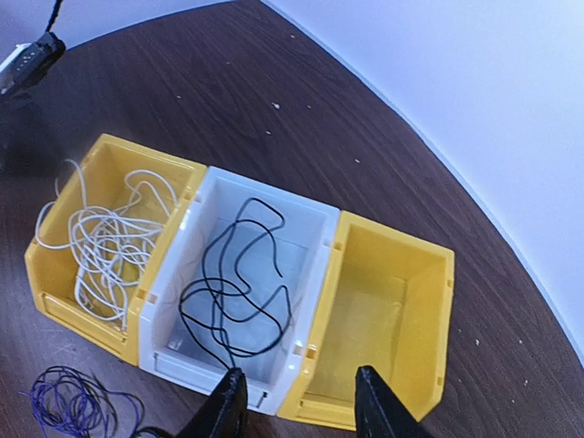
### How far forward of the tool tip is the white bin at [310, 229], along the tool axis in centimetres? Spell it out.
nineteen centimetres

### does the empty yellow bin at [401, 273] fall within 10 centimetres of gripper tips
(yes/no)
no

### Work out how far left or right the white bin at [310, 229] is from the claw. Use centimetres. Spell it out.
right by one centimetre

